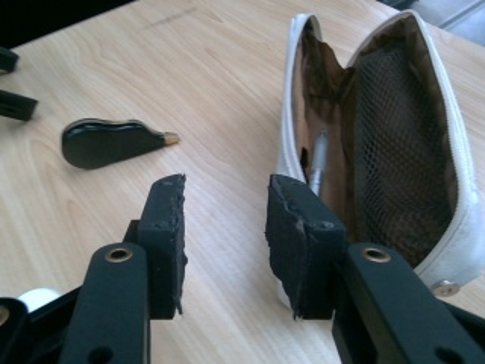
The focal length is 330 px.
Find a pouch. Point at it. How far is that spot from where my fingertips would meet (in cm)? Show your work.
Where the fingertips would meet: pixel (225, 201), depth ≈ 11.2 cm
Pouch: pixel (399, 184), depth ≈ 19.6 cm
Ahead = object depth − fingertip depth = 19.6 − 11.2 = 8.4 cm
Right of the fingertips ≈ 11.1 cm
Down from the fingertips ≈ -0.5 cm
Straight-line distance = √(ahead² + right² + down²) = √(8.4² + 11.1² + (-0.5)²) = 13.9 cm
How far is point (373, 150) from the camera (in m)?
0.223
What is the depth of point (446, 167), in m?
0.156
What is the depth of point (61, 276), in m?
0.242
